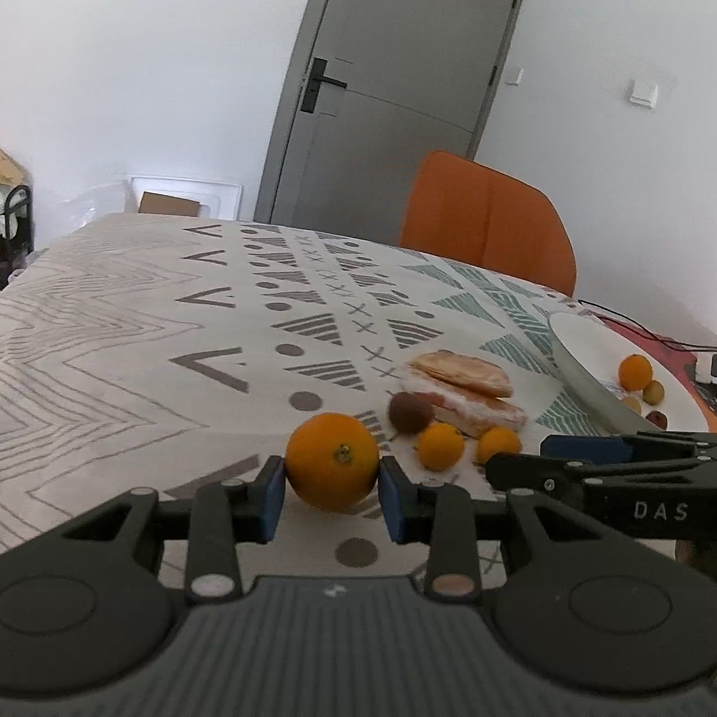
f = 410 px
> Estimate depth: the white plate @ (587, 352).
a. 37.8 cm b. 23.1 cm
a. 37.8 cm
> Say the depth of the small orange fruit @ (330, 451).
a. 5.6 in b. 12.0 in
a. 5.6 in
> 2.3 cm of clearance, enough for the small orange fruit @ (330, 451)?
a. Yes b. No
b. No
